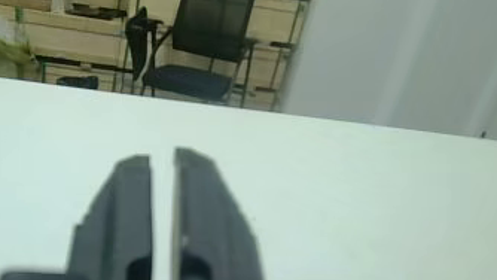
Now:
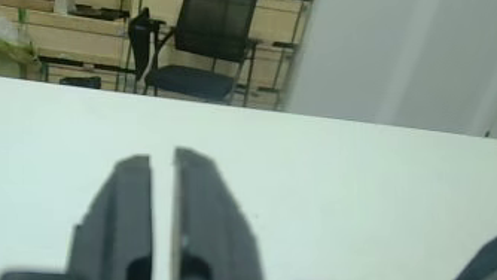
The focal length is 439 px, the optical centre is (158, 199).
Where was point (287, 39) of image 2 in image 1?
[285, 39]
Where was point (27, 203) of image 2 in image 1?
[24, 205]
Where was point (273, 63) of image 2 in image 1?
[270, 62]
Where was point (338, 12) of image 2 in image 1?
[335, 12]
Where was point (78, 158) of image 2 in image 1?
[75, 160]
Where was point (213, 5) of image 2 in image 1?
[211, 4]
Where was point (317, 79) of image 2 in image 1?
[314, 79]
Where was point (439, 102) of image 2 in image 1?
[436, 102]
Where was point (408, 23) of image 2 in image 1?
[405, 23]
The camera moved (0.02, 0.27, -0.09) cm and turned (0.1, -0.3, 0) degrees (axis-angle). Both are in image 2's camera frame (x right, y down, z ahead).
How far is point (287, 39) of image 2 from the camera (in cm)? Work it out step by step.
Same point in image 1: (285, 39)
Lens distortion: small
Corrected for the turn = (285, 39) rotated by (-0.1, 0.3, 0) degrees = (287, 40)
Disparity in y = 40 - 39 = 1 px, too small to triangulate
Depth: about 269.1 cm
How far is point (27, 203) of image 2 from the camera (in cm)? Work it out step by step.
Same point in image 1: (24, 205)
Lens distortion: small
Corrected for the turn = (24, 205) rotated by (-0.1, 0.3, 0) degrees = (27, 206)
Disparity in y = 206 - 203 = 3 px, too small to triangulate
Depth: about 35.9 cm
